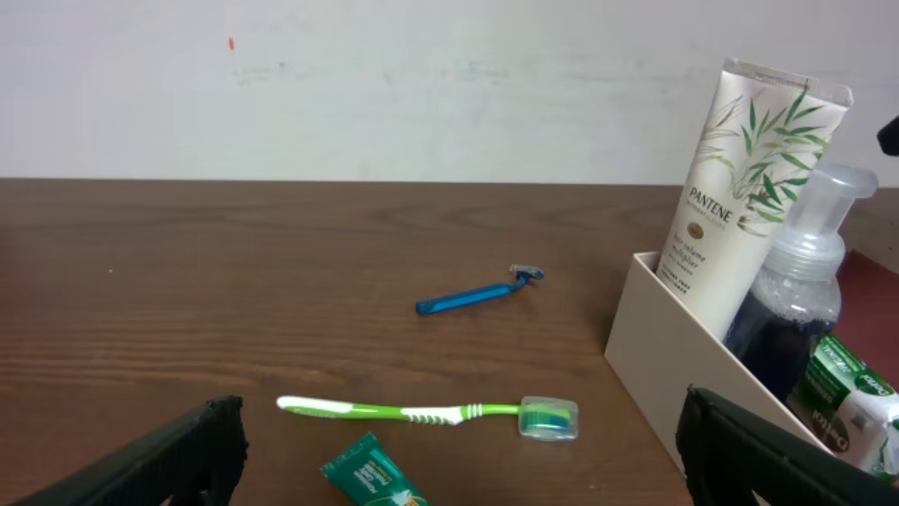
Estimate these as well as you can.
How do I get my jaws over to the green tube? Need all three directions.
4.9 centimetres to the left, 14.8 centimetres down and 10.2 centimetres forward.
